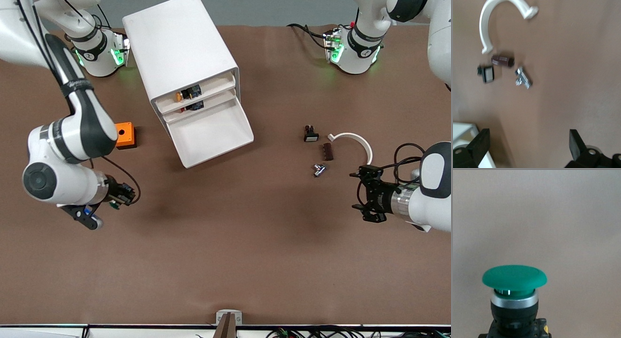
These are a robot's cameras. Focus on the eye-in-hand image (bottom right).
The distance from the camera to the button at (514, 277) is 123mm.
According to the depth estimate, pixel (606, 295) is 335mm from the camera.
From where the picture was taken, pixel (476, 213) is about 282mm away.
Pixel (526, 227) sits 293mm from the camera.
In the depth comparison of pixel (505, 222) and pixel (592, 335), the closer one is pixel (505, 222).
